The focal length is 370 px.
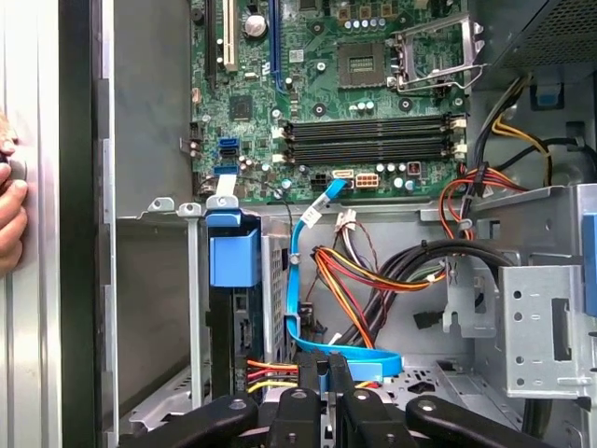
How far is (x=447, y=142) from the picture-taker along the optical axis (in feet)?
1.00

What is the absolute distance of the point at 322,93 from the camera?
333 mm

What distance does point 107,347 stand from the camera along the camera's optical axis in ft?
0.63

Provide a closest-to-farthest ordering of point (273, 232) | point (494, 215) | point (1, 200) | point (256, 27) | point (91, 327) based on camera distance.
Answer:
point (91, 327) < point (273, 232) < point (494, 215) < point (256, 27) < point (1, 200)

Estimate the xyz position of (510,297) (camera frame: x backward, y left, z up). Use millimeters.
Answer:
(-171, -99, -32)

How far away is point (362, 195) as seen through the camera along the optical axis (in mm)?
327

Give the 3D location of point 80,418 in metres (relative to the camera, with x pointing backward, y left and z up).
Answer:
(-0.185, 0.111, -0.096)

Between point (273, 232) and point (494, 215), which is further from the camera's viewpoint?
point (494, 215)

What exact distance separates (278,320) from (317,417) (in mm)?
137

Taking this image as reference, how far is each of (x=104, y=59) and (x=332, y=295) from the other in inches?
9.88

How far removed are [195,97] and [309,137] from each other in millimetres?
114

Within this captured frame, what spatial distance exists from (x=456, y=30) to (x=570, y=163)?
0.496 feet

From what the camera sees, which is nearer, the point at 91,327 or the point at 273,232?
the point at 91,327

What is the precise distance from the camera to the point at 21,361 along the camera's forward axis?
0.38 metres

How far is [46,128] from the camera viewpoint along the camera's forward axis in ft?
1.26

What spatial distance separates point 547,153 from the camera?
0.26m

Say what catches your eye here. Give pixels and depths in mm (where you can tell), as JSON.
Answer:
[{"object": "green motherboard", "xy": [326, 93], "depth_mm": 332}, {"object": "flat blue cable", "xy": [359, 357]}, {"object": "flat metal disk", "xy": [233, 327], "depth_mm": 199}]

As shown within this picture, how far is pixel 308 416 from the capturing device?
98 millimetres
